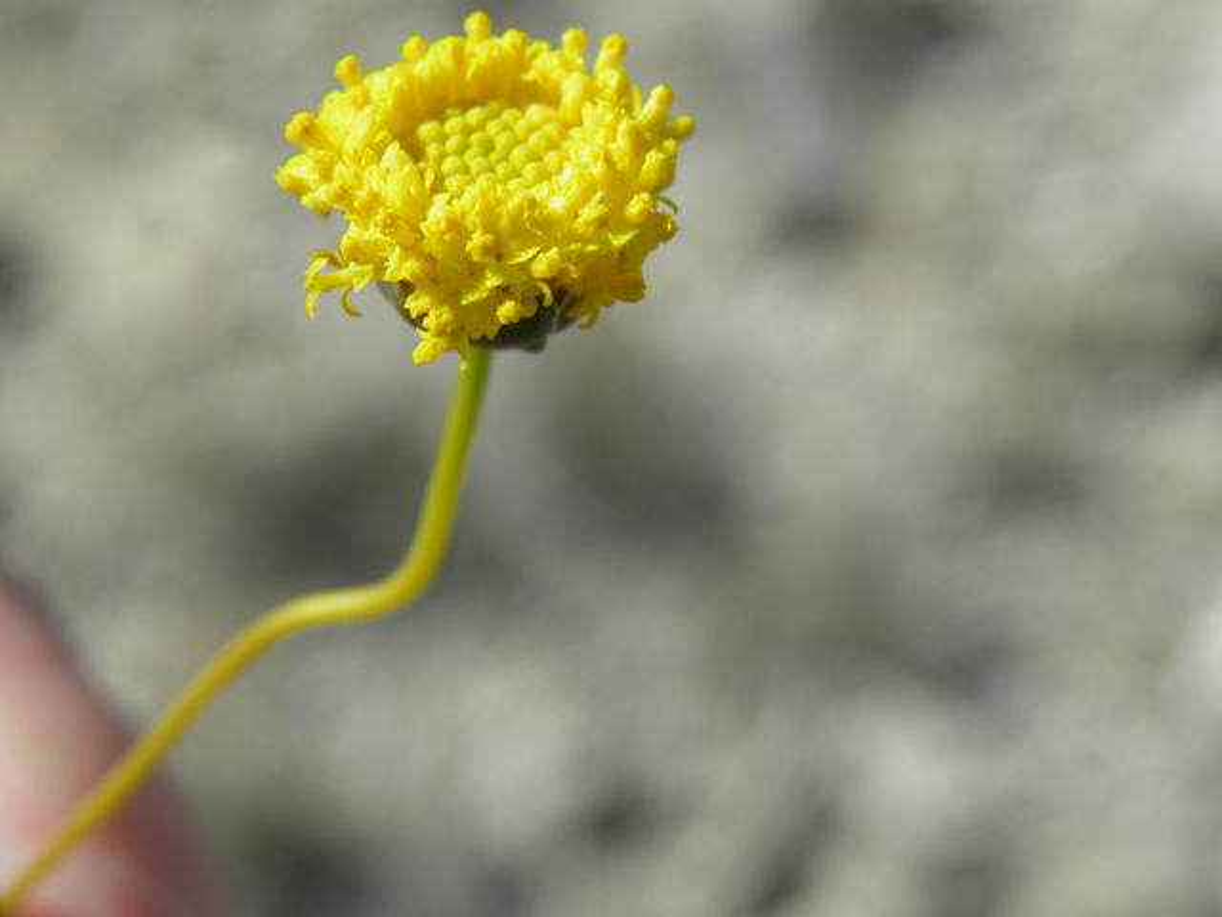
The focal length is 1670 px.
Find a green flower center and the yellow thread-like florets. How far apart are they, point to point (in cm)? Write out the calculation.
Green flower center: pixel (495, 144), depth ~ 5.6 cm
Yellow thread-like florets: pixel (487, 182), depth ~ 5.4 cm
Offset across the image ~ 0.2 cm
Depth offset = 5.6 - 5.4 = 0.2 cm
Distance = sqrt(offset across the image**2 + depth offset**2) = sqrt(0.2**2 + 0.2**2) = 0.3 cm
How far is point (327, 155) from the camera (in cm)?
5.6
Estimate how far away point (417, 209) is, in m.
0.054
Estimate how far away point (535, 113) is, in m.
0.057
